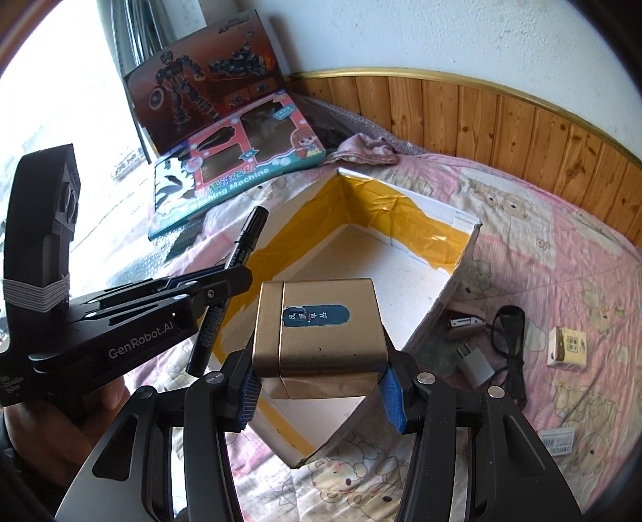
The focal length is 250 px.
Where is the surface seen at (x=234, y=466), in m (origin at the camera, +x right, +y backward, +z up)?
(-0.103, -0.219, -0.248)

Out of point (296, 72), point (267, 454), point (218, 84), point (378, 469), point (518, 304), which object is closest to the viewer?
point (378, 469)

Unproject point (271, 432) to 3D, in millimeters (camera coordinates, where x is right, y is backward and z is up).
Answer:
(-37, -162, -132)

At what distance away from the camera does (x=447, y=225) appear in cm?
27.9

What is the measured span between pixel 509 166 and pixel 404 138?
291 mm

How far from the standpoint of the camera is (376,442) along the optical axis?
8.66 inches

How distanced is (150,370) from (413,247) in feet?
1.57

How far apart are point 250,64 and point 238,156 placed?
0.32m

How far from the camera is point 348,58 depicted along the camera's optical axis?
1.564 ft

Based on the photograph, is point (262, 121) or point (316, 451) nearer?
point (316, 451)

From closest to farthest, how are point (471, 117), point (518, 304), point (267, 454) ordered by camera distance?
point (267, 454) < point (518, 304) < point (471, 117)

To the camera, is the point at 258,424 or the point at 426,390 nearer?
the point at 426,390

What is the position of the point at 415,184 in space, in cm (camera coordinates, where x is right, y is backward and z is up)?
(21.5, -49.1, 17.8)

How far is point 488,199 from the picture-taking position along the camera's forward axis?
0.42 m

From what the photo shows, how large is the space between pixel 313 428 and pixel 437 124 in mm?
656

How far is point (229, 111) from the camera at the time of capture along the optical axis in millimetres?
597

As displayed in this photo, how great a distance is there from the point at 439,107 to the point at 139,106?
2.698 feet

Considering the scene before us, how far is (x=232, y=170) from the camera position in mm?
538

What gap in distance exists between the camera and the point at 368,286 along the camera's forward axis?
0.11 m

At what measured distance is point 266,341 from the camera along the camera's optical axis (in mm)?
92

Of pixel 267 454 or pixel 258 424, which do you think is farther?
pixel 267 454

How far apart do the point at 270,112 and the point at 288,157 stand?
0.18 meters

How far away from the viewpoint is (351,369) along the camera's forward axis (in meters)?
0.09
